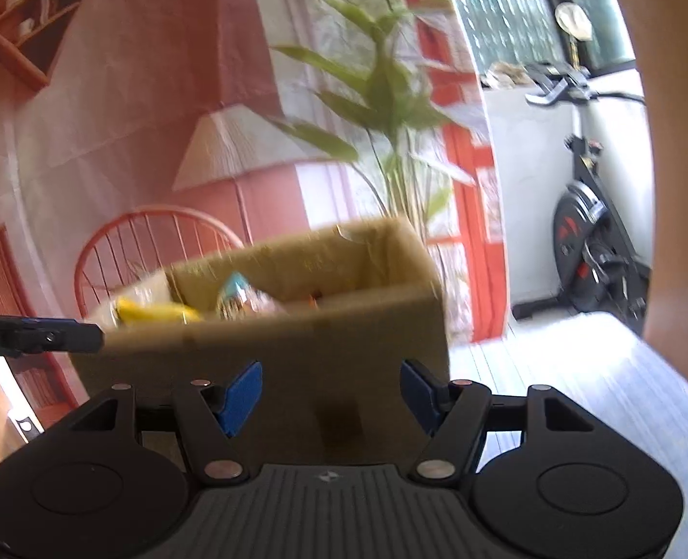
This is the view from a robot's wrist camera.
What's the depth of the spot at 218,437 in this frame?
0.07 m
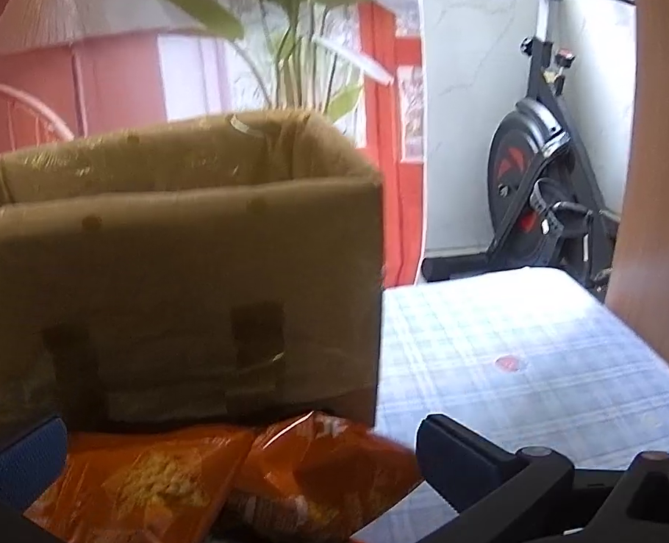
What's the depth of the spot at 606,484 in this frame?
0.08 m
